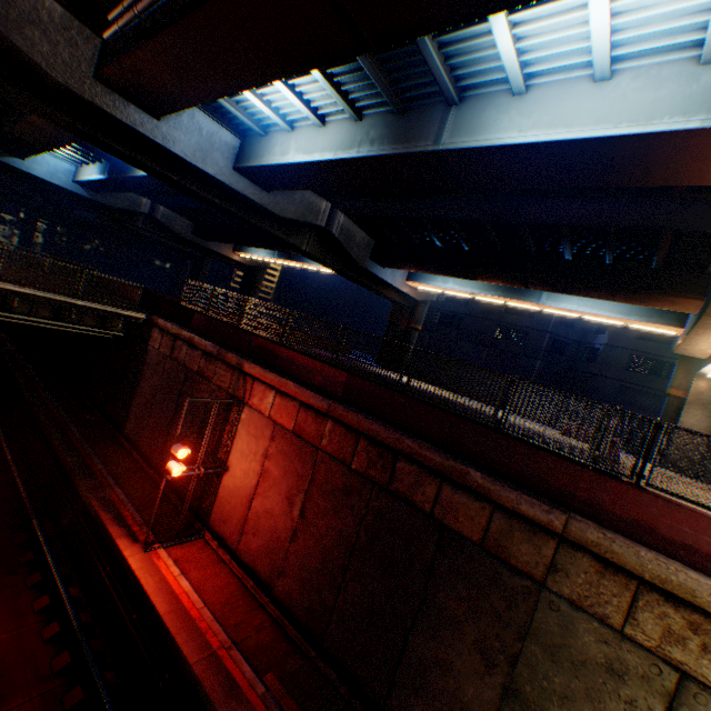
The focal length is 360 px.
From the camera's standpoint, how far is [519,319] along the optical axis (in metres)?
38.7

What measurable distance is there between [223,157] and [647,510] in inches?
729

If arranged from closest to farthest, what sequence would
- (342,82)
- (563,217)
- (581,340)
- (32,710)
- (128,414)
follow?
(32,710), (342,82), (563,217), (128,414), (581,340)

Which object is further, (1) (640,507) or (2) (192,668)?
(2) (192,668)

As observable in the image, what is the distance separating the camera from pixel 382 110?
37.3ft

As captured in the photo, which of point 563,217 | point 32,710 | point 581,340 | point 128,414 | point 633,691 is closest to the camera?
point 633,691

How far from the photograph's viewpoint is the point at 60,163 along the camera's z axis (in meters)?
30.9

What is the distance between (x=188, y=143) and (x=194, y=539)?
15.2 m

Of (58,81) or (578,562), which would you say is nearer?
(578,562)

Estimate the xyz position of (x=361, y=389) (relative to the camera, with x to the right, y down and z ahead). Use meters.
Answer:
(0.17, 0.95, 9.93)

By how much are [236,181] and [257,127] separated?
2695 mm

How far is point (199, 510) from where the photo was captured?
1230 cm

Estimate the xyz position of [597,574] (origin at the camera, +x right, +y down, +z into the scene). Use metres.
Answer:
(4.21, 3.83, 6.20)

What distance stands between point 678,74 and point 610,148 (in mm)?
1460

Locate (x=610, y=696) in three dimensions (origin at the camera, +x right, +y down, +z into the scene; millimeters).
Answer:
(4241, 5665, 5914)

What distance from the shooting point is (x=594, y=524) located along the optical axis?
634 cm

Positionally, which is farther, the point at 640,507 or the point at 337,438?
the point at 337,438

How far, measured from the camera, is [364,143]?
11.7 m

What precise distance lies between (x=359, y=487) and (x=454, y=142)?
379 inches

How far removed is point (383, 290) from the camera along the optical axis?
98.4 ft

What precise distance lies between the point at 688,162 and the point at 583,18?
368 cm

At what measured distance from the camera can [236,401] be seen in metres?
12.2

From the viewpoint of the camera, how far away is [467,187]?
11445 millimetres
